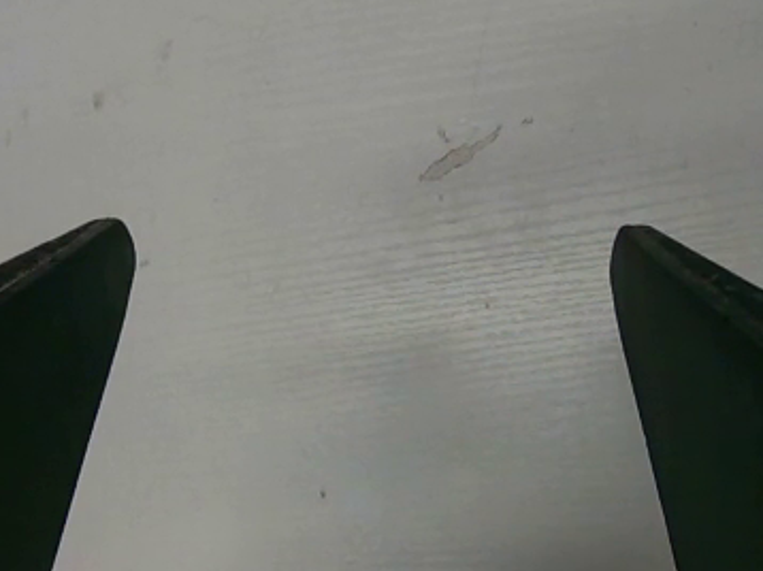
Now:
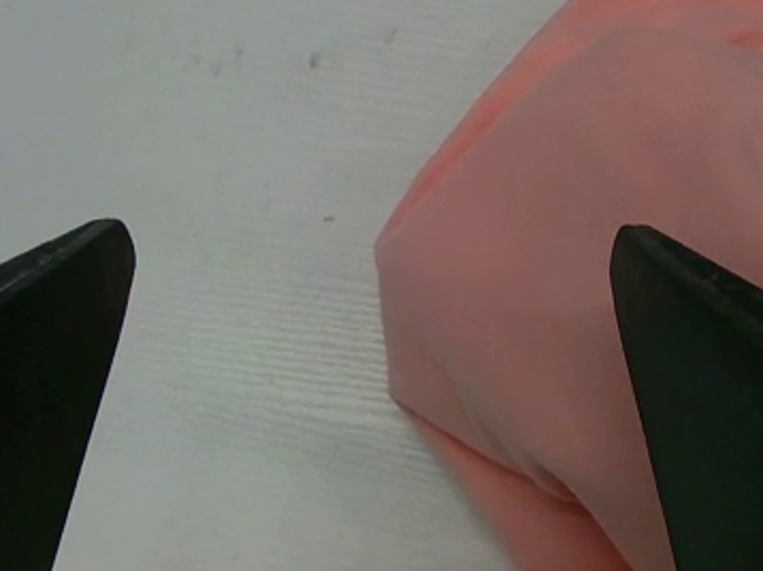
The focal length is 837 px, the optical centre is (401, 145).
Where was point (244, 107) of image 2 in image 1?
[41, 170]
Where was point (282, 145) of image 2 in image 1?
[85, 199]
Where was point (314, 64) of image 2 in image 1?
[98, 104]
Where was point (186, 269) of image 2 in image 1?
hidden
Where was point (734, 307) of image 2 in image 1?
on the gripper
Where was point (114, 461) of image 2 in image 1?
out of view
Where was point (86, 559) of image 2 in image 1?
out of view
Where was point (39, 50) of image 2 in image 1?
out of view
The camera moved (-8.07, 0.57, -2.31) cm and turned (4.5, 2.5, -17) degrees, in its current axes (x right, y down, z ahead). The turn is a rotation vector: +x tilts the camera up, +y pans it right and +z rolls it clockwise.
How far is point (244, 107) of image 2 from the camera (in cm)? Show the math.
Match in image 1: (41, 170)
Lens distortion: small
Corrected for the turn = (41, 170) rotated by (-4.5, -2.5, 17) degrees = (-4, 122)
Shift in x = -4 - 244 = -248 px
Pixels from centre = -4 - 401 = -405 px
Depth = (focal length * move right - pixels from centre * move ahead) / shift = (837 * (-8.07) - (-405) * (-2.31)) / (-248) = (-6754.59 - 935.55) / (-248) = -7690.14 / (-248) = 31.0 cm
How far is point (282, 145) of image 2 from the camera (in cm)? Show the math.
Match in image 1: (85, 199)
Lens distortion: small
Corrected for the turn = (85, 199) rotated by (-4.5, -2.5, 17) degrees = (30, 163)
Shift in x = 30 - 282 = -252 px
Pixels from centre = 30 - 401 = -371 px
Depth = (focal length * move right - pixels from centre * move ahead) / shift = (837 * (-8.07) - (-371) * (-2.31)) / (-252) = (-6754.59 - 857.01) / (-252) = -7611.6 / (-252) = 30.2 cm
